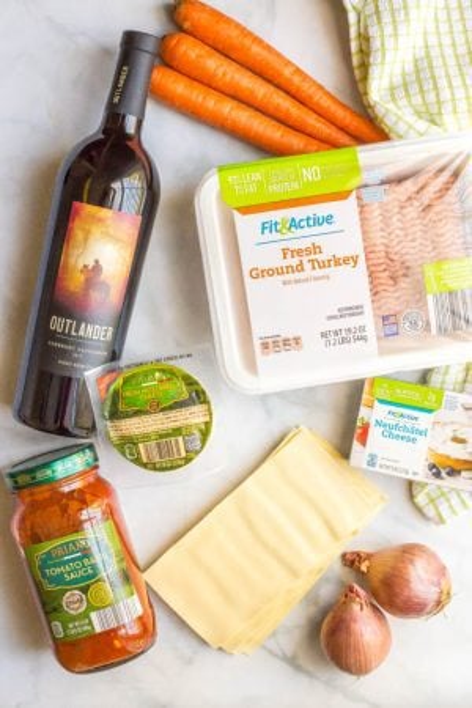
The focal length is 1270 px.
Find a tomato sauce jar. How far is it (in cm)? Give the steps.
Pixel: (81, 559)
Endpoints: (46, 453), (114, 664)
Apparent size = √((114 - 46)² + (664 - 453)²) = 222 px
Actual size ≈ 16.2 cm
Distance = focal length × actual size / apparent size = 1270 × 16.2 / 222 = 92.7 cm
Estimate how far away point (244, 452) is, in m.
1.00
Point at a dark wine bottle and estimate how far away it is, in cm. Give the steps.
Pixel: (90, 255)
Endpoints: (49, 431), (143, 35)
Apparent size = √((143 - 49)² + (431 - 35)²) = 407 px
Actual size ≈ 29.1 cm
Distance = focal length × actual size / apparent size = 1270 × 29.1 / 407 = 90.8 cm
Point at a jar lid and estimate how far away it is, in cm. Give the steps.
Pixel: (51, 466)
Endpoints: (5, 480), (96, 453)
Apparent size = √((96 - 5)² + (480 - 453)²) = 95 px
Actual size ≈ 6.8 cm
Distance = focal length × actual size / apparent size = 1270 × 6.8 / 95 = 90.9 cm
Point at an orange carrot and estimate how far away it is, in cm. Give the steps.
Pixel: (246, 87)
Endpoints: (161, 41), (354, 143)
Apparent size = √((354 - 161)² + (143 - 41)²) = 218 px
Actual size ≈ 16.6 cm
Distance = focal length × actual size / apparent size = 1270 × 16.6 / 218 = 96.7 cm
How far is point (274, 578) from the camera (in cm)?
98.3
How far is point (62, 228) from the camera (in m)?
0.91
